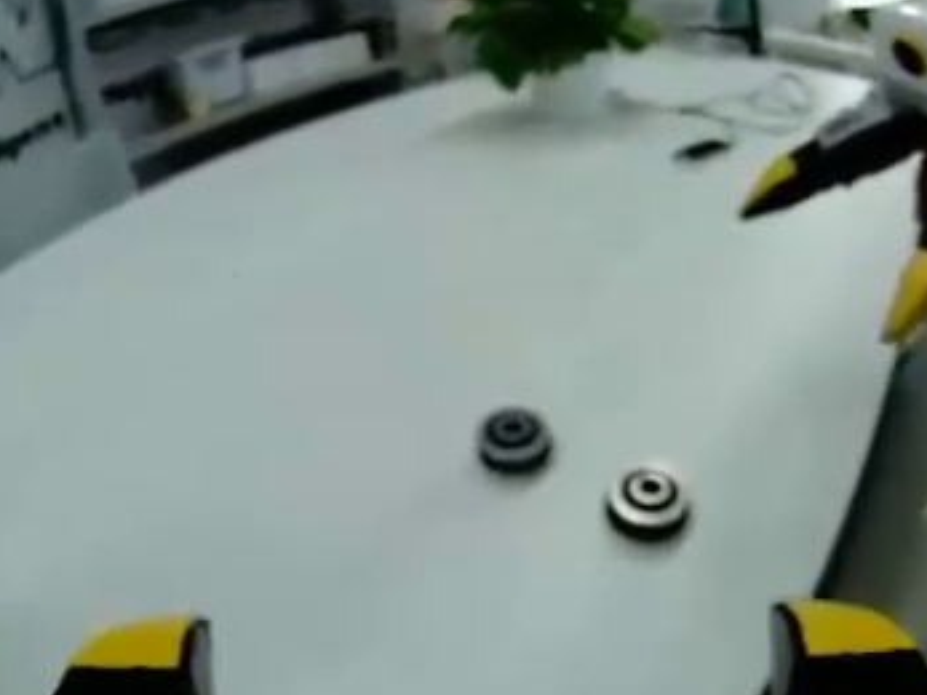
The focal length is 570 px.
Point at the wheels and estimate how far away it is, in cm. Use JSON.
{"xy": [519, 442], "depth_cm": 31.1}
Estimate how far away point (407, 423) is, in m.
0.360
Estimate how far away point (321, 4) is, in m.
2.458
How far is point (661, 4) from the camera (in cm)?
390.2
